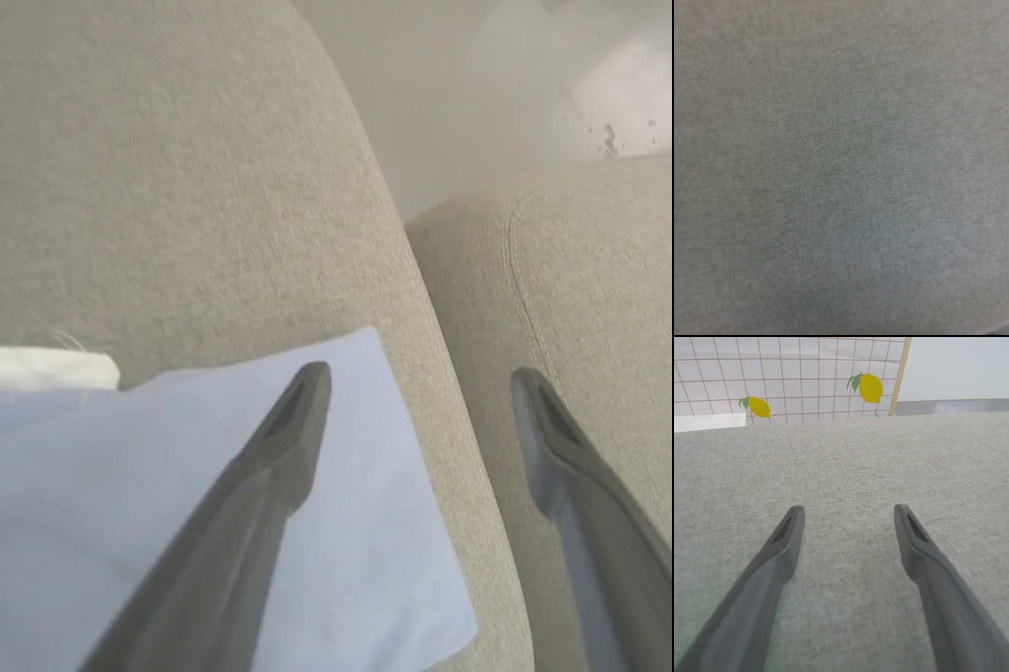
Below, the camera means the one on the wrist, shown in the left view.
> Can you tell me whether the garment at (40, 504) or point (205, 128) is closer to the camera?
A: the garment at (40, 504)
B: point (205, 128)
A
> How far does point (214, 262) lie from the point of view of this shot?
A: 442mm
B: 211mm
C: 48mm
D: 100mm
B
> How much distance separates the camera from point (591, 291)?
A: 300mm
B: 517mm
A
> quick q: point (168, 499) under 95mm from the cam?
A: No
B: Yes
A
